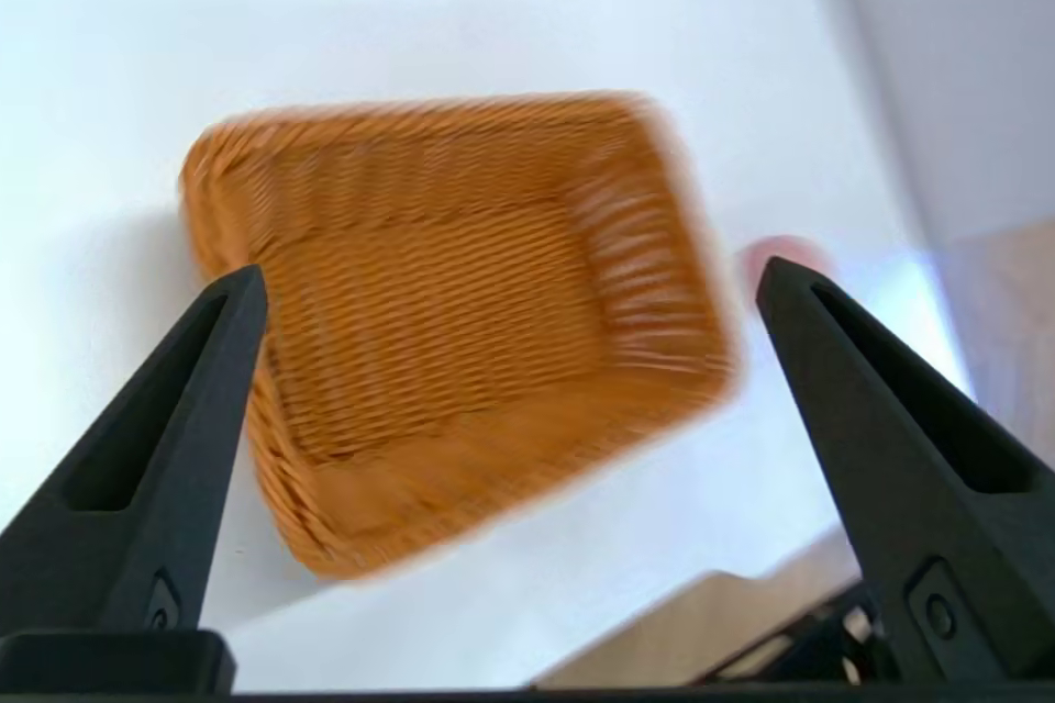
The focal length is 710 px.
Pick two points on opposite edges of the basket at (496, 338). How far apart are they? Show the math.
True size ≈ 20.2 cm
Opposite edges: (408, 105), (520, 499)
Size in the image = √((520 − 408)² + (499 − 105)²) = 410 px
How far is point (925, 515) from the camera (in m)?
0.081
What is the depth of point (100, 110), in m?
0.364
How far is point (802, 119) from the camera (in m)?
0.703
